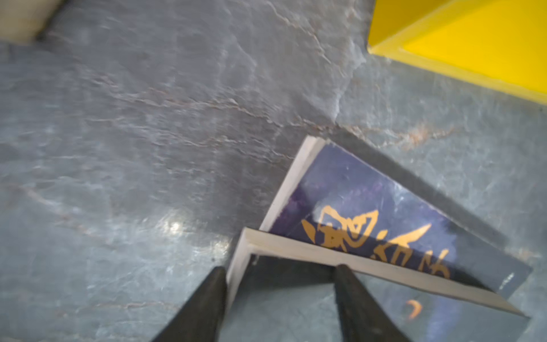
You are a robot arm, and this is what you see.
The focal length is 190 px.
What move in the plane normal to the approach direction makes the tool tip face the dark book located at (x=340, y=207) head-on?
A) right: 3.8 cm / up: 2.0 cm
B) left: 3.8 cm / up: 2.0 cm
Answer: A) right: 3.8 cm / up: 2.0 cm
